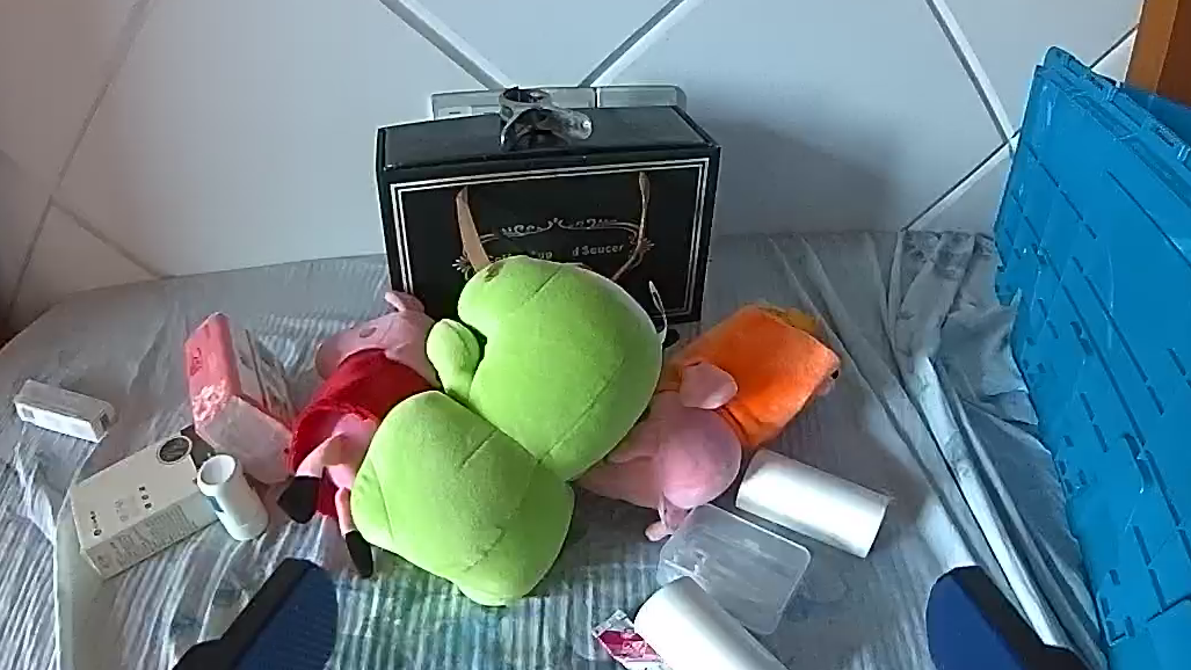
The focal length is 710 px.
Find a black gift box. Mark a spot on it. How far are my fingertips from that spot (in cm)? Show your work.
Where the fingertips would meet: at (624, 546), depth ≈ 13.1 cm
Black gift box: at (618, 203), depth ≈ 56.6 cm
Forward = object depth - fingertip depth = 56.6 - 13.1 = 43.5 cm
Right of the fingertips ≈ -0.5 cm
Down from the fingertips ≈ -16.2 cm
Total distance = √(forward² + right² + down²) = √(43.5² + (-0.5)² + (-16.2)²) = 46.4 cm
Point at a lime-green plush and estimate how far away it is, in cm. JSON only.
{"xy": [444, 490], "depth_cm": 35.8}
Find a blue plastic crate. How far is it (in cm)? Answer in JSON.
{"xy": [1185, 349], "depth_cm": 29.0}
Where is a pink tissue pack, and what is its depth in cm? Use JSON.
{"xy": [238, 386], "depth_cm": 43.4}
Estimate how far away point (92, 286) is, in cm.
68.3
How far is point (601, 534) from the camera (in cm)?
46.8
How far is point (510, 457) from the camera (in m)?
0.371
